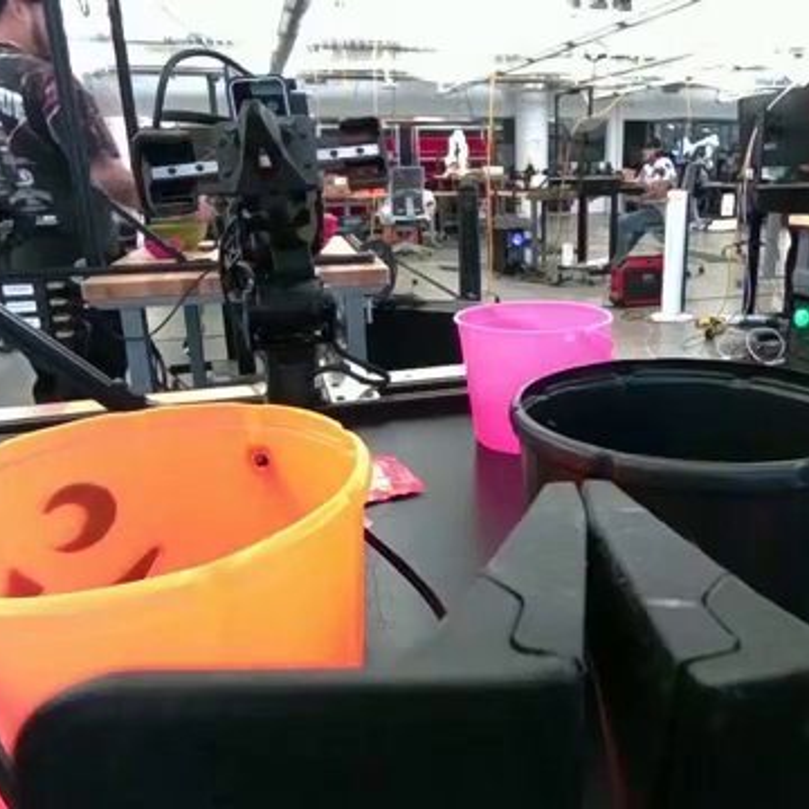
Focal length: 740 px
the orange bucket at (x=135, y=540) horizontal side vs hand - Left.
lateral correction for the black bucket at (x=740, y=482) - Right.
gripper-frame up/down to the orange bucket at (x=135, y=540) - 135 millimetres down.
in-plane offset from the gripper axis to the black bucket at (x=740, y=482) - 77 millimetres right / 67 millimetres down.
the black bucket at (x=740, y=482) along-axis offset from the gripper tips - 148 millimetres.
